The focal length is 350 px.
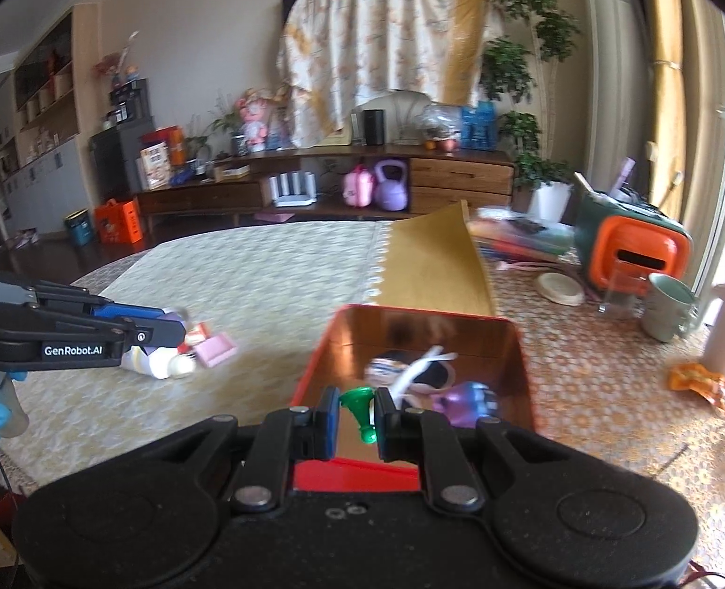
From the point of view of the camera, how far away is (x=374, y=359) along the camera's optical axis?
342mm

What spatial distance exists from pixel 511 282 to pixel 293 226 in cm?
46.4

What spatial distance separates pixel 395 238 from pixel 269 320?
12.62 inches

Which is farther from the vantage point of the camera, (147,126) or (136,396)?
(147,126)

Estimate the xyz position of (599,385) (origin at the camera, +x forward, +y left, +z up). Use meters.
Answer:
(0.321, -0.270, -0.099)

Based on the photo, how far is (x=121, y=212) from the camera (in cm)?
207.2

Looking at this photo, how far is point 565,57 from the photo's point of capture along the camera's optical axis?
1.222 meters

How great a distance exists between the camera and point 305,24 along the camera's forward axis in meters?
1.529

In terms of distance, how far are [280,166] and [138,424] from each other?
6.241 feet

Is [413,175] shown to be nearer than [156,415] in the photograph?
No

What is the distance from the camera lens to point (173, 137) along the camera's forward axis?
6.966ft

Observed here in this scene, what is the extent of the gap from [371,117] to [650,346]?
5.969 feet

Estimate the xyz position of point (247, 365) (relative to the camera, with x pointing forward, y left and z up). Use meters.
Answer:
(0.377, 0.131, -0.080)

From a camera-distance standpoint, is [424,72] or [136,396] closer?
[136,396]

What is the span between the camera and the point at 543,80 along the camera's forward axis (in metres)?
1.331

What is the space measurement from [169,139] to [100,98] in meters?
1.046

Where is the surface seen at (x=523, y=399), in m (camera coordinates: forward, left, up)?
(0.262, -0.136, -0.086)

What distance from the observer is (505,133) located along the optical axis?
1.604 meters

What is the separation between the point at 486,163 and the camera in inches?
59.98

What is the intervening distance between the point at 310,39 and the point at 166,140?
131.5 centimetres

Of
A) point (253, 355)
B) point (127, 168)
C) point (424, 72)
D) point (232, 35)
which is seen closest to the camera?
point (253, 355)

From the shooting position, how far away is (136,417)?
0.303 m

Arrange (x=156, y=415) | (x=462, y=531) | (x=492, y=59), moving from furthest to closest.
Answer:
(x=492, y=59) > (x=156, y=415) > (x=462, y=531)
